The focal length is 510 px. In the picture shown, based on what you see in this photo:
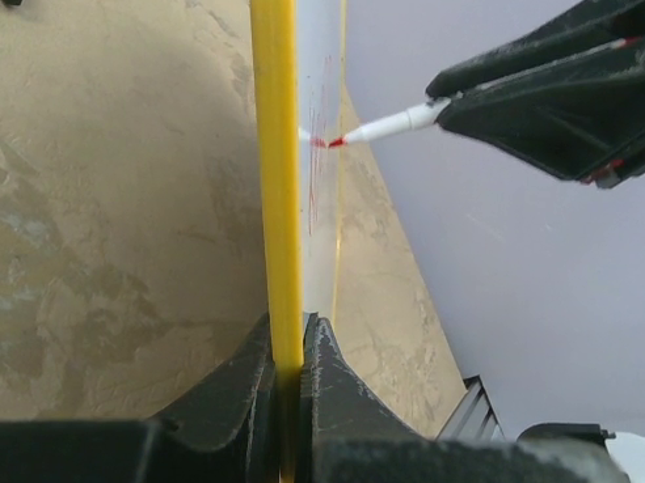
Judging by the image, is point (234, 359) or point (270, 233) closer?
point (270, 233)

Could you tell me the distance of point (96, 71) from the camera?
307 mm

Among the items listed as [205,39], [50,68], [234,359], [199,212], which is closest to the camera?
[234,359]

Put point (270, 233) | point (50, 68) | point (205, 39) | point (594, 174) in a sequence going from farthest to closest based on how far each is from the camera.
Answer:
point (205, 39), point (50, 68), point (594, 174), point (270, 233)

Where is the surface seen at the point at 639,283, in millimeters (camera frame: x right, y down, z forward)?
(389, 52, 620)

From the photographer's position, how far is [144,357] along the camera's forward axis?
0.841 feet

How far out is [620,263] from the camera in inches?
24.69

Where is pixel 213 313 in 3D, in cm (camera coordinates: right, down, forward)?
(-6.7, 4.4, 31.1)

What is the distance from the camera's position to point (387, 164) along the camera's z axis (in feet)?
2.455

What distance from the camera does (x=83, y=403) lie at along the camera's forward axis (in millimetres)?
219

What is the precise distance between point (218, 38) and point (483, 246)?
438mm

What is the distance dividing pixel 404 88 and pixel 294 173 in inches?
27.12

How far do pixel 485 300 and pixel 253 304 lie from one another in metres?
0.446

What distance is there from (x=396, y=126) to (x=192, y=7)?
310 mm

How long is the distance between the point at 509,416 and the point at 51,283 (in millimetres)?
650

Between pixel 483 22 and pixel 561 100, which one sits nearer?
pixel 561 100

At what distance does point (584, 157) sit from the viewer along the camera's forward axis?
0.229 metres

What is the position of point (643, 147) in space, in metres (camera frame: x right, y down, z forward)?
(0.142, -0.042, 0.225)

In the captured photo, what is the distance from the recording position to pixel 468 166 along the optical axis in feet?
2.293

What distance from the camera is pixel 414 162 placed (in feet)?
2.398

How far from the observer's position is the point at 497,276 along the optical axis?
0.692 metres

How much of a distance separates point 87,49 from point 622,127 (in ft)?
0.957
